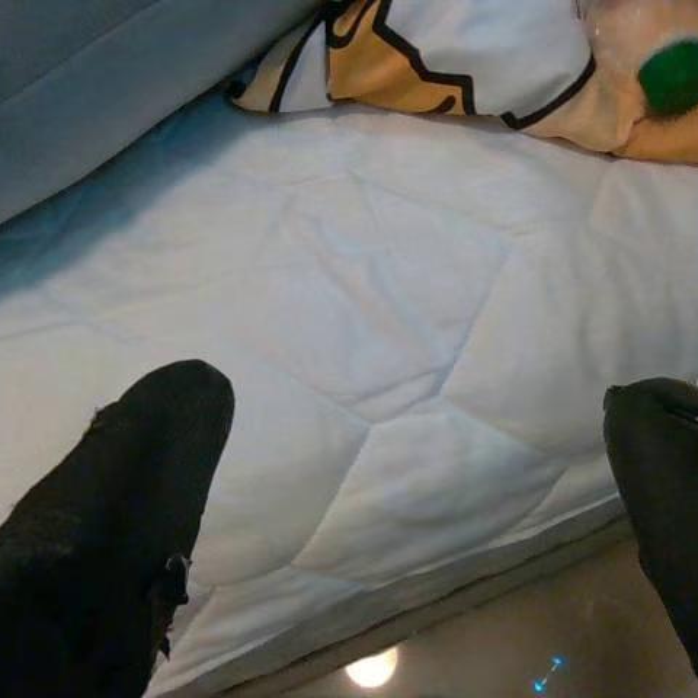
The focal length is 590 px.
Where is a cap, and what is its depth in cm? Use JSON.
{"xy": [679, 76], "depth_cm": 26.3}
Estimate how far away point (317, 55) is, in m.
0.288
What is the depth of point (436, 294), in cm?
27.9
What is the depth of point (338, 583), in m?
0.304
